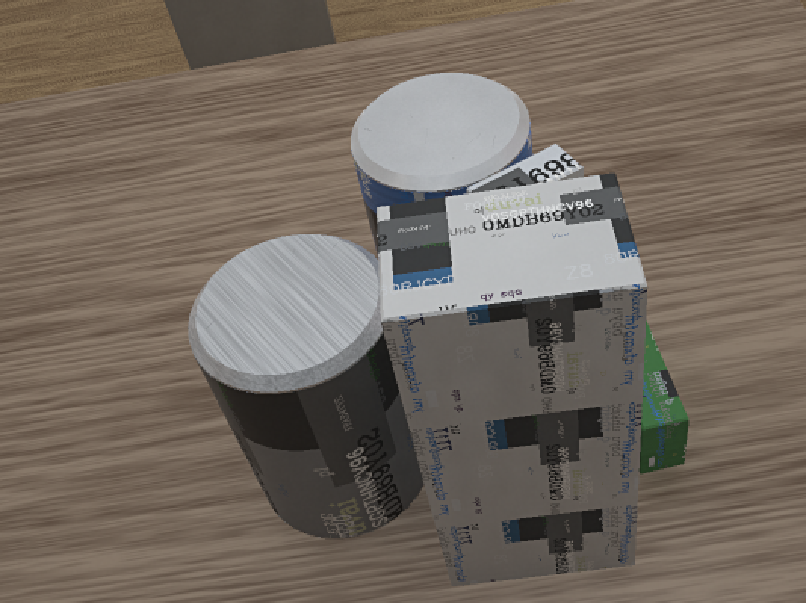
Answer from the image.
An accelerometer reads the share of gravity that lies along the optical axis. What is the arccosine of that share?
43°.
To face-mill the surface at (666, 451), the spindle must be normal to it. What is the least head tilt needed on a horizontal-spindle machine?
0°.
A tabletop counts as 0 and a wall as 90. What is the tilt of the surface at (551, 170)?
1°.
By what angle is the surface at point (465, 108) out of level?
0°.
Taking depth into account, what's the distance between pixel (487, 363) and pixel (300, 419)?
86 mm.
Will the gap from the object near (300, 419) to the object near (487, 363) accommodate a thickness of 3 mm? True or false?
True.
